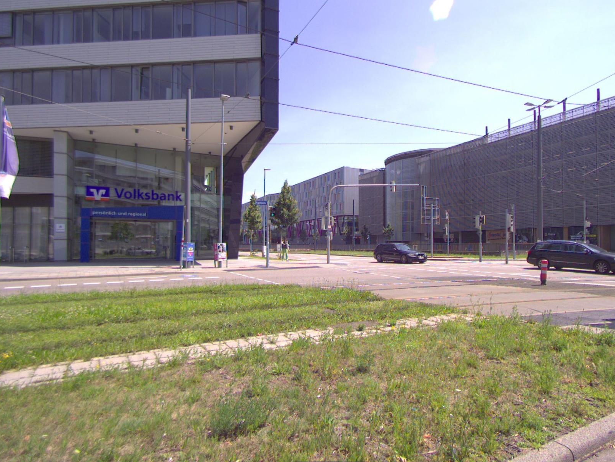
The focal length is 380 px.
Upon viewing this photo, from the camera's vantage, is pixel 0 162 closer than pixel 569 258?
Yes

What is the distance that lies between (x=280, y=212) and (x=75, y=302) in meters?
25.9

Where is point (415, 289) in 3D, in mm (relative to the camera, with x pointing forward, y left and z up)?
(10703, -3113, -1613)

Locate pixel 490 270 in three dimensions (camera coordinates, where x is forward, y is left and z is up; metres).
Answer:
(17.32, -8.61, -1.80)

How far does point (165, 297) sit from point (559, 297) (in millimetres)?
9331

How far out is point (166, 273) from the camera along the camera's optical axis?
16.1 metres

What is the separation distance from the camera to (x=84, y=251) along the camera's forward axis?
25.9 m

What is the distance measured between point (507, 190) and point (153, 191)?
6617cm

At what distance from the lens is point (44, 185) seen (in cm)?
2739

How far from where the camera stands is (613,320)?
631cm

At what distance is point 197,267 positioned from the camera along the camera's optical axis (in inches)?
724

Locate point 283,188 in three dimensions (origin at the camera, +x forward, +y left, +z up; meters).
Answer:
(34.50, 2.08, 3.71)

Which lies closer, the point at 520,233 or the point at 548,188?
the point at 548,188

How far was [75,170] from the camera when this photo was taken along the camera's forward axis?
30.9m

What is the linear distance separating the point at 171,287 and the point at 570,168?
6973 cm

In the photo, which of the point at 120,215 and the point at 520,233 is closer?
the point at 120,215

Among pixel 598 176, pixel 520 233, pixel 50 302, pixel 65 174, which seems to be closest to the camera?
pixel 50 302

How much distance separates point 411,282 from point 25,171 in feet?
90.5

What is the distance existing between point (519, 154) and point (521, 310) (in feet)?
239

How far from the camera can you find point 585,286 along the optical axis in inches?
443

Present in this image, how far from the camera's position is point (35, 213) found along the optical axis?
28.5 m

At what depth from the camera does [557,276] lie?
48.2 feet

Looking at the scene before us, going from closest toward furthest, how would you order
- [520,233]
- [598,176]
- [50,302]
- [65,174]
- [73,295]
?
[50,302] < [73,295] < [65,174] < [598,176] < [520,233]
